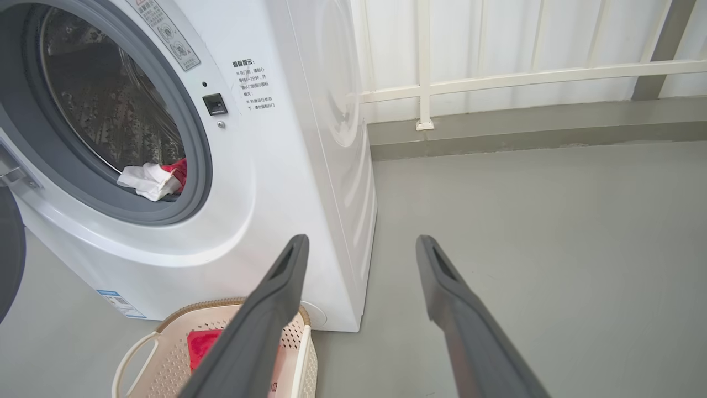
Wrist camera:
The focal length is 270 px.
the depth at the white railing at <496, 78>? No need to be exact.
The camera is 112 cm from the white railing at <496, 78>.

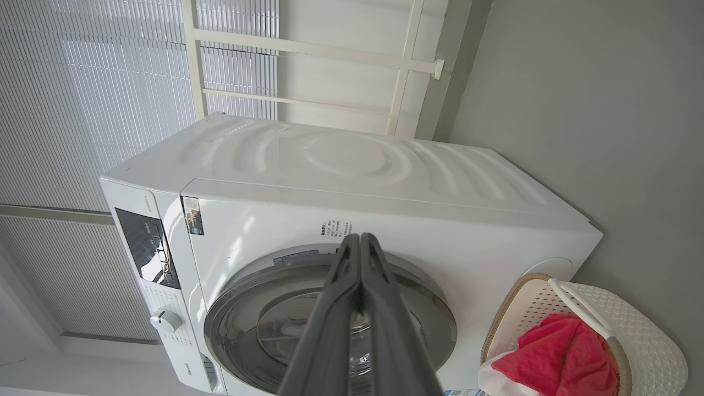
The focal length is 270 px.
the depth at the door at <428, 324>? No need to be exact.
The camera is 50 cm from the door at <428, 324>.

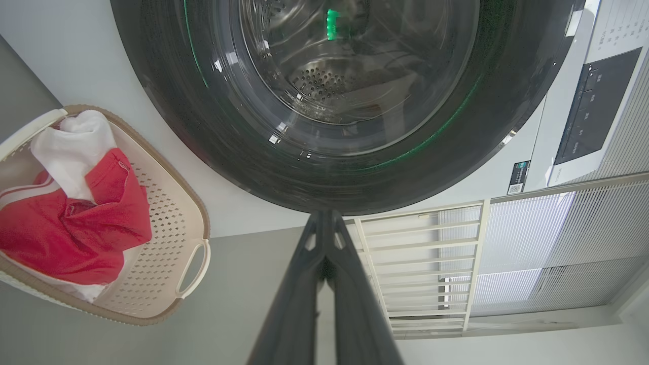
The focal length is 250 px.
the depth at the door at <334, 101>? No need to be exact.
The camera is 38 cm from the door at <334, 101>.

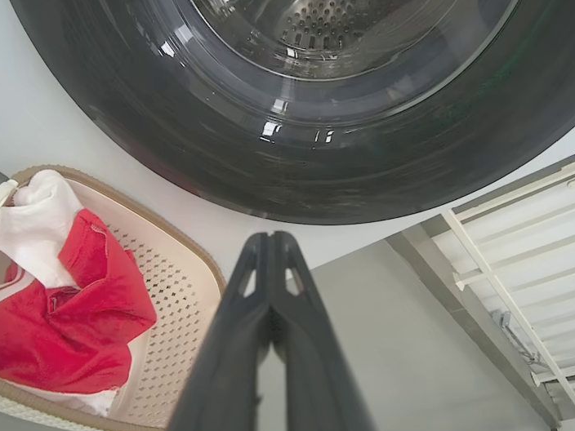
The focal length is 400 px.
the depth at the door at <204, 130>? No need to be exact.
The camera is 38 cm from the door at <204, 130>.

